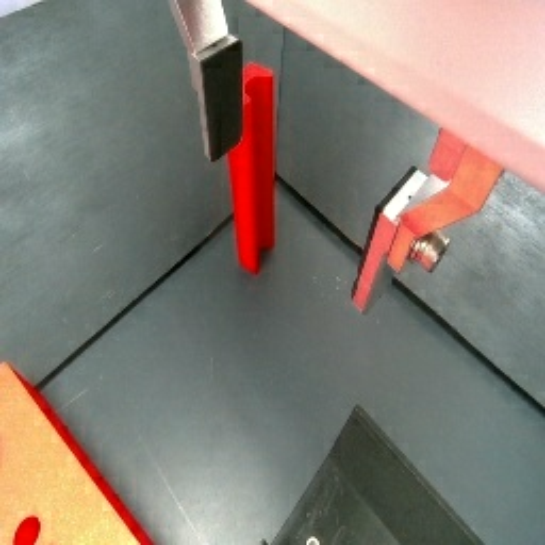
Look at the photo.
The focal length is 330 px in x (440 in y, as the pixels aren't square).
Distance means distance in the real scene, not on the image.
> how far apart the point at (260, 301) and the point at (529, 514)
A rough figure will do.
~25 centimetres
> How far back from the lens is the point at (160, 154)? A rough figure will do.
Roughly 34 centimetres from the viewpoint.
> Let me know the depth of the point at (309, 448). A rough figure will do.
27 centimetres or so.
> Kindly provide the distance between the point at (64, 311) and the point at (18, 75). A rough figure will do.
~15 centimetres
> i need the depth for the point at (15, 92)
A rough figure will do.
About 28 centimetres.
> Which is at a greater distance from the camera, the point at (529, 514) or the point at (64, 311)?
I think the point at (64, 311).
> What's the distance from my viewpoint to the point at (18, 75)? A rough figure will do.
Looks like 28 centimetres.
> Give the depth of the point at (260, 301) relative to the camera. A rough figure will do.
It's roughly 34 centimetres from the lens.
